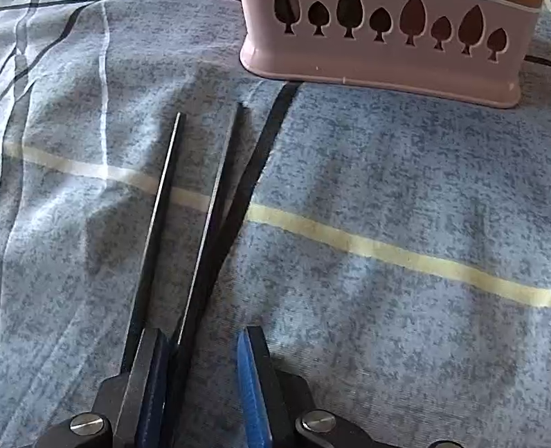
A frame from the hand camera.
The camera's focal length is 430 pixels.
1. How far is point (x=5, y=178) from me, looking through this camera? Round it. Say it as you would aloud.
Seventeen centimetres.
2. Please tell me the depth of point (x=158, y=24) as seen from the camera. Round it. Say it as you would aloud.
Twenty-three centimetres.
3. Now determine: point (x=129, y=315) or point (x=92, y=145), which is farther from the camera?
Point (x=92, y=145).
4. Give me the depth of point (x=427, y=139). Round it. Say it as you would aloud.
Seventeen centimetres.
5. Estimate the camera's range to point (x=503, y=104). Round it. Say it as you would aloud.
Eighteen centimetres.
